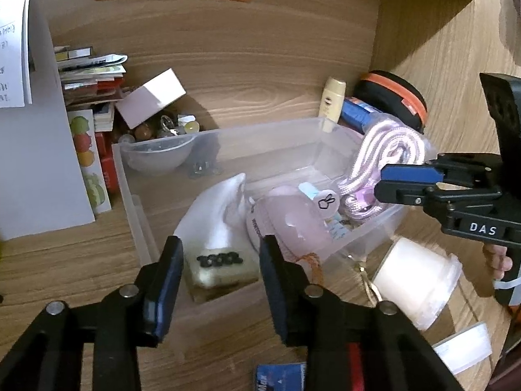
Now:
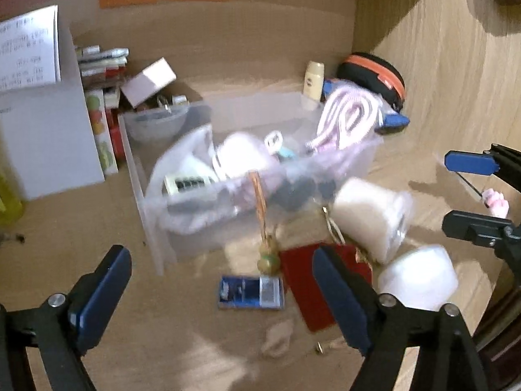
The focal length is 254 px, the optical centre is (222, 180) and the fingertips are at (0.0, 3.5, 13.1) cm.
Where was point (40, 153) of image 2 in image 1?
[15, 188]
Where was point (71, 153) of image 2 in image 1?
[52, 189]
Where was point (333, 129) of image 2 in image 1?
[371, 171]
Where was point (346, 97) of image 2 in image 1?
[389, 135]
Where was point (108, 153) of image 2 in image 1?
[99, 188]
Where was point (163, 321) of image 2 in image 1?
out of view
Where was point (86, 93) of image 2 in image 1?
[70, 113]
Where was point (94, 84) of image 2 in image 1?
[81, 100]
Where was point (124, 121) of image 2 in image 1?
[119, 150]
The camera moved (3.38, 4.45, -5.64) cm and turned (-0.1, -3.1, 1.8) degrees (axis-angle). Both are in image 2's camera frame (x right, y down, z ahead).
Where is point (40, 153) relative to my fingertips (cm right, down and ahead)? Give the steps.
Same point in image 1: (15, 188)
Lens distortion: too large to triangulate
Depth by eye ≈ 24.4 cm
Right of the camera ≈ -21.6 cm
Down from the camera ≈ -3.1 cm
From the fingertips = (right, down, depth) − fingertips = (-21.6, -3.1, 24.4) − (0.0, 3.5, 13.1) = (-21.6, -6.6, 11.3) cm
Would closing now pinch that exact spot? no
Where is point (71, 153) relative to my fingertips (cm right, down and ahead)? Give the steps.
Same point in image 1: (52, 189)
Lens distortion: too large to triangulate
Depth by eye ≈ 26.1 cm
Right of the camera ≈ -17.9 cm
Down from the camera ≈ -3.1 cm
From the fingertips = (right, down, depth) − fingertips = (-17.9, -3.1, 26.1) − (0.0, 3.5, 13.1) = (-17.9, -6.6, 13.0) cm
Would closing now pinch that exact spot? no
